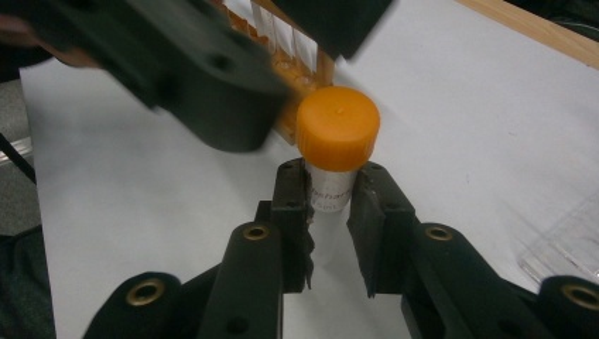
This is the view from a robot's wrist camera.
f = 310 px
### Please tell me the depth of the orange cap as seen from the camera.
About 6.4 cm.

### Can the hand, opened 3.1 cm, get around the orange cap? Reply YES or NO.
YES

